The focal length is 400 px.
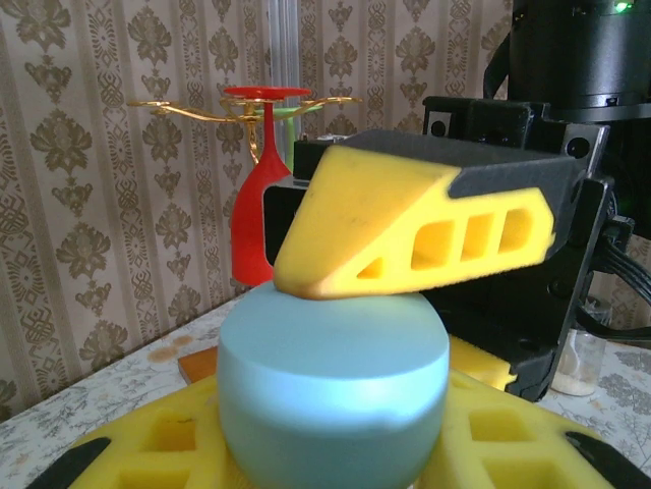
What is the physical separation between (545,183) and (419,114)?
2.112 feet

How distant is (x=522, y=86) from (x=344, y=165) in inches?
5.08

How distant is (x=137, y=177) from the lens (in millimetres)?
555

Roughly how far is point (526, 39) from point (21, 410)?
60.3 cm

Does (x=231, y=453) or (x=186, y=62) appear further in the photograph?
(x=186, y=62)

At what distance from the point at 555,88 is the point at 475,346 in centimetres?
11.4

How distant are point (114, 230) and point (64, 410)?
22.5 centimetres

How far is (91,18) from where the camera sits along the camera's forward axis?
473 mm

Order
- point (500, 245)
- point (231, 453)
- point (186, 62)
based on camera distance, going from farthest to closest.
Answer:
point (186, 62) > point (500, 245) > point (231, 453)

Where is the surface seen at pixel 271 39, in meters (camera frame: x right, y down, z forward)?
(-0.111, -0.395, 0.756)

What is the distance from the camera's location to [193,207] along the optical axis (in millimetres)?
650

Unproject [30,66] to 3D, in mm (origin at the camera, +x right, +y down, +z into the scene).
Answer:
(-325, -194, 427)

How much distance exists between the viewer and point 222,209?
708mm

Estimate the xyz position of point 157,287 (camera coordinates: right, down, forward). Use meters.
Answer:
(-0.264, 0.065, 0.607)

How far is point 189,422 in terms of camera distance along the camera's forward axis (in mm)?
66

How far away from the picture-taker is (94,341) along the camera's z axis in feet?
1.737

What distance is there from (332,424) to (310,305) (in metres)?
0.026

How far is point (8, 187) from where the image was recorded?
425 millimetres

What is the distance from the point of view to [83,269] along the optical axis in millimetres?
505

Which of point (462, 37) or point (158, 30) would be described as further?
point (462, 37)

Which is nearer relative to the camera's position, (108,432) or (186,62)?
(108,432)

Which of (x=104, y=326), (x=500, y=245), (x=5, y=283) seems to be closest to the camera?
(x=500, y=245)

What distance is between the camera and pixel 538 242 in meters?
0.094
